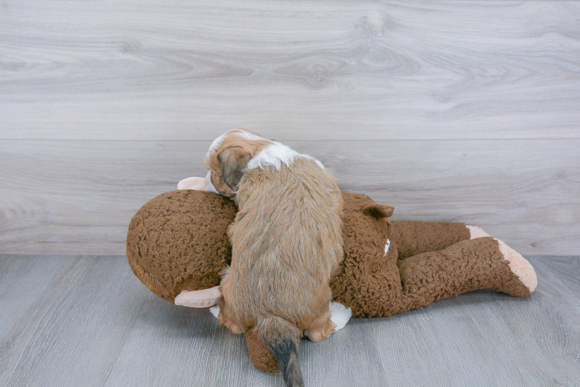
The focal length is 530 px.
Question: Would you mind estimating how wide the brown plush toy @ <360, 278> is?
Answer: About 0.222 meters.

Question: Give me the depth of the brown plush toy @ <360, 278>.
Answer: About 0.612 meters.

Question: How long is the brown plush toy @ <360, 278>, as best you can tell?
Answer: About 0.480 meters.

